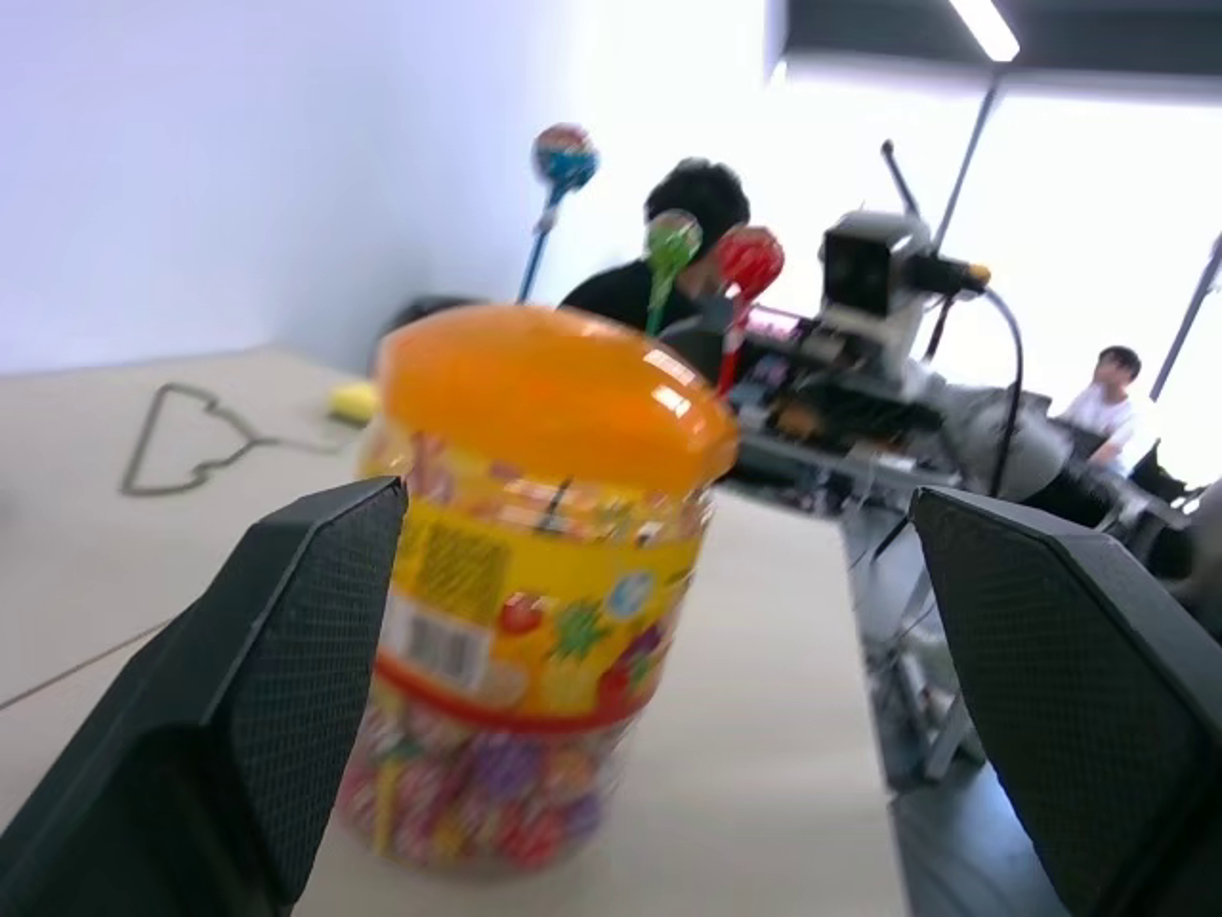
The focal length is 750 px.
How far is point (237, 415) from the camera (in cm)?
70.8
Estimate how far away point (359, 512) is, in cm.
8.5
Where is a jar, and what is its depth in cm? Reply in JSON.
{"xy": [535, 631], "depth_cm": 25.3}
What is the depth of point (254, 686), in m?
0.060
